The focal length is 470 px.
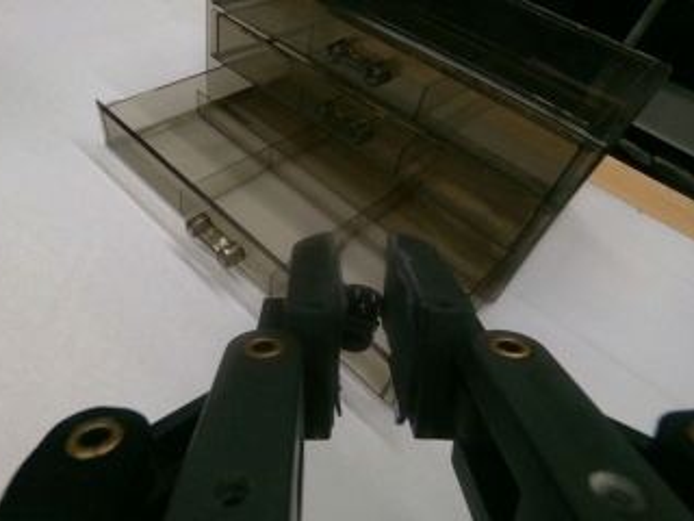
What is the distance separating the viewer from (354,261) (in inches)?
10.19

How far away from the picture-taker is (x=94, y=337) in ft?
0.651

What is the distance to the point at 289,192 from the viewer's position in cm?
28.3

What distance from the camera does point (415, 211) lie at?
0.963ft

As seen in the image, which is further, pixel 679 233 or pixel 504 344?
pixel 679 233

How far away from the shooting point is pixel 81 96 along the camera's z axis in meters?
0.304

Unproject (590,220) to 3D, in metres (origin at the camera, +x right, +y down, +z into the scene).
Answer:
(0.167, -0.028, 0.331)

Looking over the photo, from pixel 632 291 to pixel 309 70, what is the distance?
0.231 m

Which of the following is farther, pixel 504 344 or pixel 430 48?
pixel 430 48

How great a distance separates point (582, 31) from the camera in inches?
10.79

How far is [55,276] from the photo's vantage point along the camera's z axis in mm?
213

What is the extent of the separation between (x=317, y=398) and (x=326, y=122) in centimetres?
20.6

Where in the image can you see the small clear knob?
(215,239)

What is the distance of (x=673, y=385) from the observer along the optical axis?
0.252 metres

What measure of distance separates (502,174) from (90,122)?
0.813 feet

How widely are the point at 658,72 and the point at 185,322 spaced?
0.271 meters

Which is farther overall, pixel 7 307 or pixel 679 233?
pixel 679 233

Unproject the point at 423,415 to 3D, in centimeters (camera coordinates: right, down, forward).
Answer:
(1.3, 2.6, 8.1)
